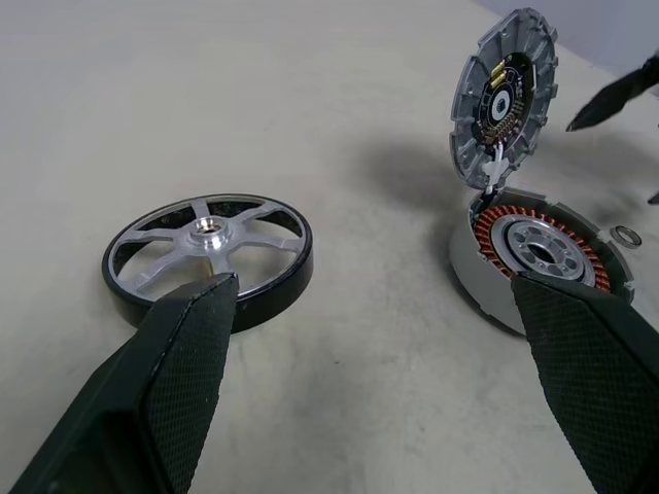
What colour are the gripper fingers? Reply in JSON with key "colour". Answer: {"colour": "black"}
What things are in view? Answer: A spoked ring, an opened motor housing with copper windings and a circuit board, a small metal ring, a dark pointed tool tip and two black gripper fingers.
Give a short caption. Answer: Disassembled motor parts on a table
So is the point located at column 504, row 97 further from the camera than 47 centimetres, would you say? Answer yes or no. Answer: No.
